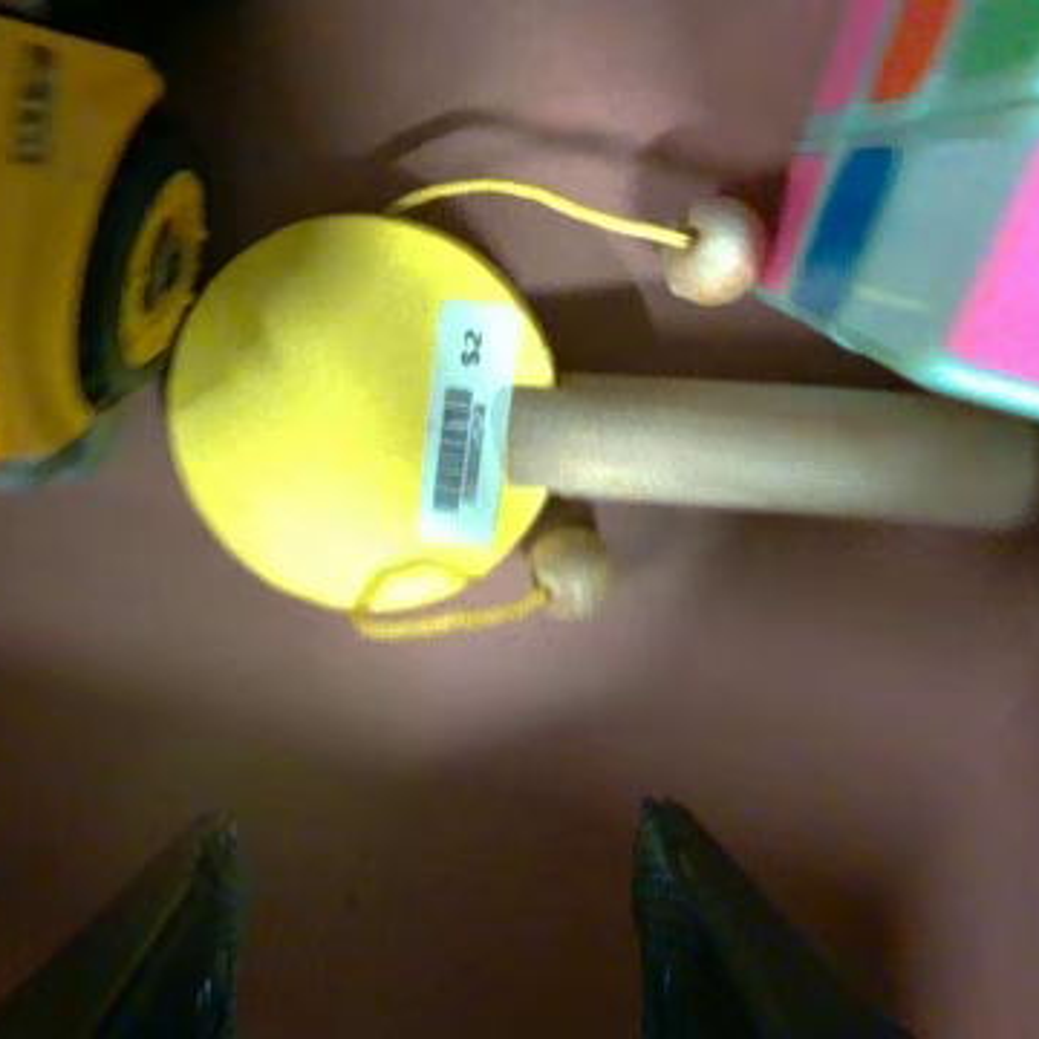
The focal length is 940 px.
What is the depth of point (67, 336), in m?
0.093
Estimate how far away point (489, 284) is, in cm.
11.2
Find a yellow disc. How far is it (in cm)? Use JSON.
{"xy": [301, 370], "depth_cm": 11.8}
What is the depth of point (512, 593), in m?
0.133
